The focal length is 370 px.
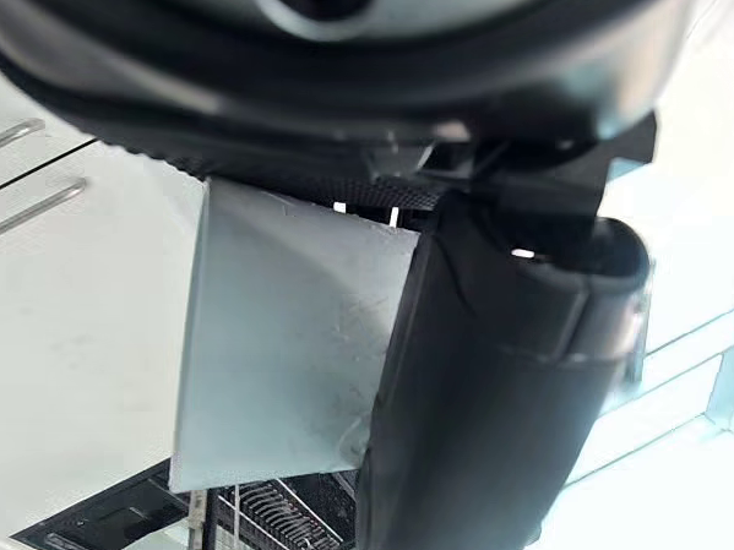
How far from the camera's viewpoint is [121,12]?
4.2cm

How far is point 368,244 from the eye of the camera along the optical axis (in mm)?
107

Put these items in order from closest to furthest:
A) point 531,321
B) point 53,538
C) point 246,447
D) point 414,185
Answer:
point 531,321, point 414,185, point 246,447, point 53,538

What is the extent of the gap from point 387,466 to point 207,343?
50 millimetres

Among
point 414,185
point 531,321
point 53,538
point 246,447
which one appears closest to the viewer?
point 531,321

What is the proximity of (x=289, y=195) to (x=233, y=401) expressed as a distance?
5.4 cm

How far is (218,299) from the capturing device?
0.09 metres

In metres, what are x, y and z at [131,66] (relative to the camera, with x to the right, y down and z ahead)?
(-0.028, -0.025, 0.046)

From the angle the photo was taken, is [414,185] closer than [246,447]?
Yes

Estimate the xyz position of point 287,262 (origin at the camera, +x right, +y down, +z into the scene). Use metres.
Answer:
(-0.021, -0.003, 0.097)

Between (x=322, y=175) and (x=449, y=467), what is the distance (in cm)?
5.9

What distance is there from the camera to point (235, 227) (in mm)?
92

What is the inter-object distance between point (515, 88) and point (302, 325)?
7.1cm

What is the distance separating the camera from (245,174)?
80 millimetres

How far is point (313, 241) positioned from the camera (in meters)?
0.10

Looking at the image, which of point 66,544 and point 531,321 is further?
point 66,544

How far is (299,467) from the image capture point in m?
0.10

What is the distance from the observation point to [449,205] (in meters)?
0.06

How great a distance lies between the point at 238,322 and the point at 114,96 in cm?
5.4

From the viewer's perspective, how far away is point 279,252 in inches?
3.79

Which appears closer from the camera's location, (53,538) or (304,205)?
(304,205)

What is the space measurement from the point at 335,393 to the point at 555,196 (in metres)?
0.07

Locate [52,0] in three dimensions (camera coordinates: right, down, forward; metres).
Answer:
(-0.034, -0.030, 0.041)
